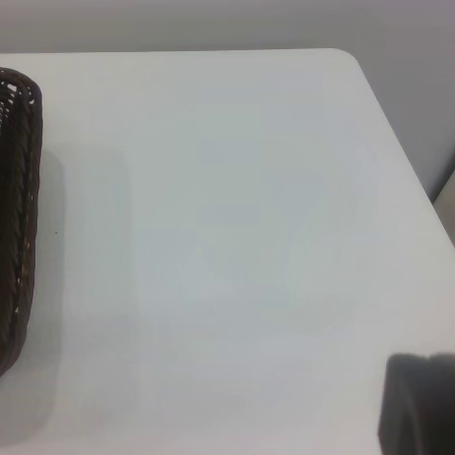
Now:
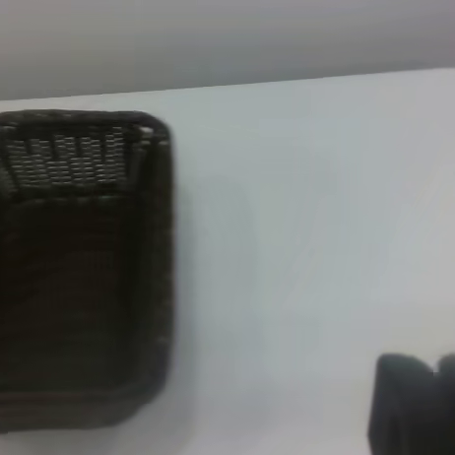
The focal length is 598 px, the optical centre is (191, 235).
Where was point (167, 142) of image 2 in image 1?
[34, 101]
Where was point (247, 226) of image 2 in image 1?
[121, 198]
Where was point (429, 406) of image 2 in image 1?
on the gripper
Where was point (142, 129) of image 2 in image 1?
[9, 87]
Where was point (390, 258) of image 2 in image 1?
[262, 233]
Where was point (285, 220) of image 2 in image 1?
[160, 193]
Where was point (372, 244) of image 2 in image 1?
[246, 220]
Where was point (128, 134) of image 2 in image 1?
out of view
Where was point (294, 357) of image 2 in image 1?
[163, 331]
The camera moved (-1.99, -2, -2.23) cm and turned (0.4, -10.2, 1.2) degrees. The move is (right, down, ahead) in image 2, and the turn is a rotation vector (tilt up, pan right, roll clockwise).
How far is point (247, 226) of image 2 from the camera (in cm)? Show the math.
Same point in image 1: (121, 198)
Lens distortion: small
With the camera's turn undone = (121, 198) rotated by (-0.4, 10.2, -1.2) degrees = (227, 203)
Parallax in y = 203 - 226 = -23 px
Pixels from centre = 203 - 235 = -32 px
Depth = (focal length · move down - pixels from centre · move ahead) / parallax = (598 · (-2) - (-32) · (-2.23)) / (-23) = (-1196 - 71.36) / (-23) = -1267.36 / (-23) = 55.1 cm
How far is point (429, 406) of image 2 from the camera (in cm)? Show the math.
Same point in image 1: it moves with the camera, so can't triangulate
Estimated depth ≈ 10.0 cm
